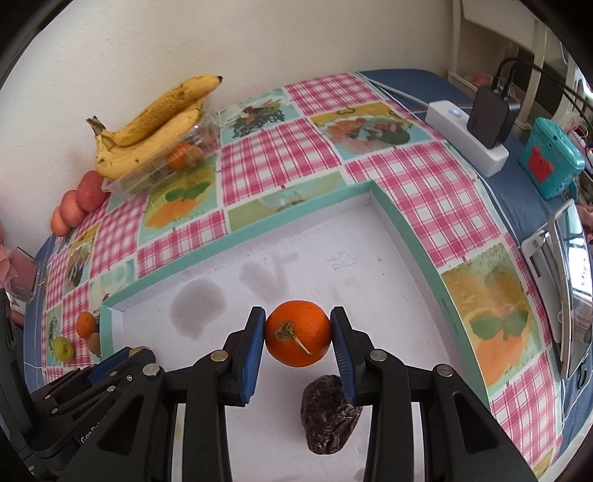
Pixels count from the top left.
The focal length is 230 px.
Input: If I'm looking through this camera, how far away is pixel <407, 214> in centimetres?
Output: About 17.8 cm.
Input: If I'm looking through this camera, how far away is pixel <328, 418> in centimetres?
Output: About 10.0 cm.
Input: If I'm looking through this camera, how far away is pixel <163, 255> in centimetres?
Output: About 21.1 cm.
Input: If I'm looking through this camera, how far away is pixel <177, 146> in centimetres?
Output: About 21.5 cm.
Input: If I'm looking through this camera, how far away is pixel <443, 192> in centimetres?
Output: About 17.5 cm.
